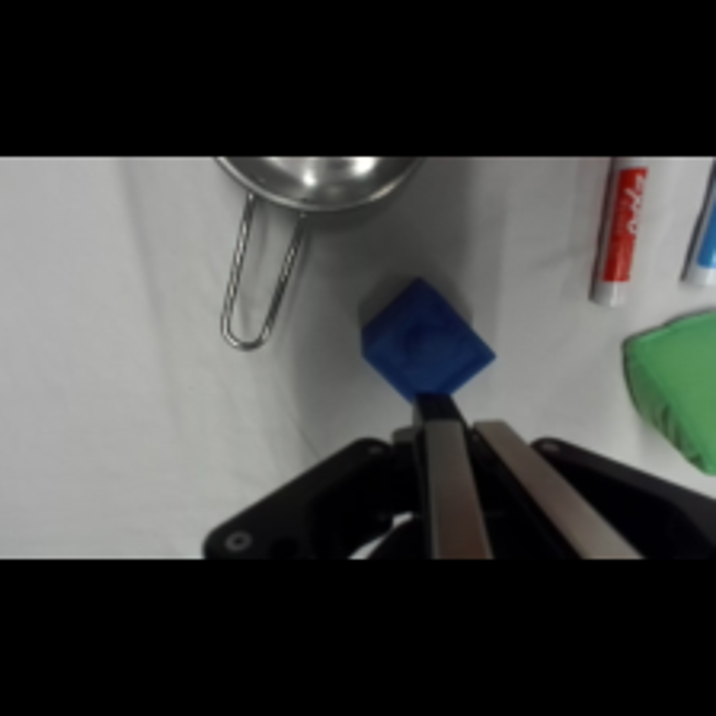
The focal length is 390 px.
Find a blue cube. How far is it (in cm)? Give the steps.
Pixel: (420, 343)
Edge pixels: (390, 380), (458, 317)
Size in the image = sqrt((458 - 390)^2 + (380 - 317)^2) = 93 px
Physical size ≈ 5.3 cm
Distance from the camera = focal length * physical size / size in the image = 390 * 5.3 / 93 = 22.2 cm
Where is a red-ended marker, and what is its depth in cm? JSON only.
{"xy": [631, 174], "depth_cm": 22.9}
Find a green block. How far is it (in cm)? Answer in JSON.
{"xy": [672, 369], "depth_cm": 25.9}
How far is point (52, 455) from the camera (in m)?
0.297
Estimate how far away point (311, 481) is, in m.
0.097
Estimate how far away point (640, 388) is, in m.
0.273
